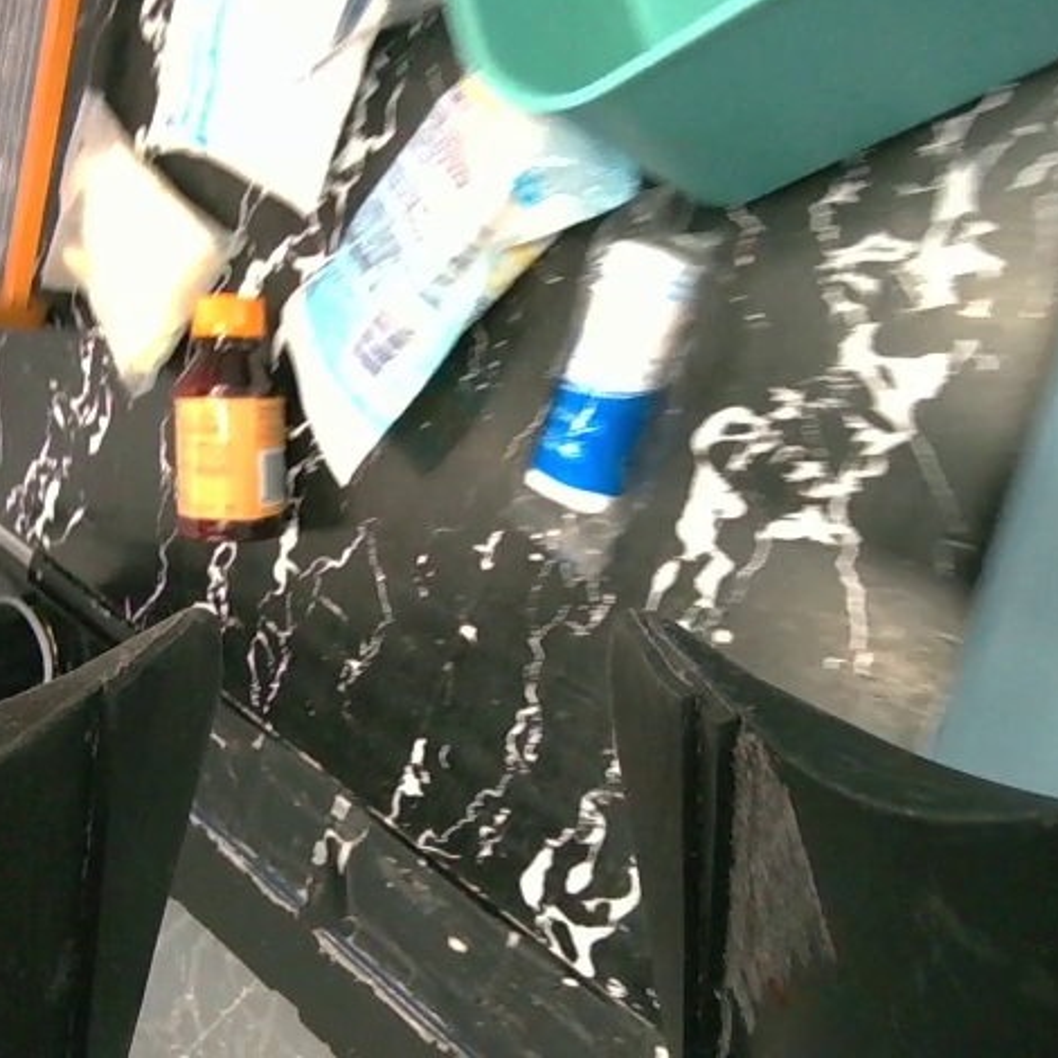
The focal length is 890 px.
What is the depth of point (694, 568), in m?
0.293
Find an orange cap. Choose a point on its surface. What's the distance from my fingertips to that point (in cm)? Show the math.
Where the fingertips would meet: pixel (412, 626), depth ≈ 14.9 cm
Orange cap: pixel (221, 314), depth ≈ 35.2 cm
Ahead = object depth - fingertip depth = 35.2 - 14.9 = 20.3 cm
Right of the fingertips ≈ -8.7 cm
Down from the fingertips ≈ -10.1 cm
Distance = √(ahead² + right² + down²) = √(20.3² + (-8.7)² + (-10.1)²) = 24.3 cm
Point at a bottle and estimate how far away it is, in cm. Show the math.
Pixel: (230, 473)
Edges: (223, 293), (233, 538)
Span in pixels = √((233 - 223)² + (538 - 293)²) = 245 px
Actual span ≈ 9.8 cm
Distance = focal length × actual span / span in pixels = 890 × 9.8 / 245 = 35.6 cm
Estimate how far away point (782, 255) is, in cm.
26.8
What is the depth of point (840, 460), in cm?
26.5
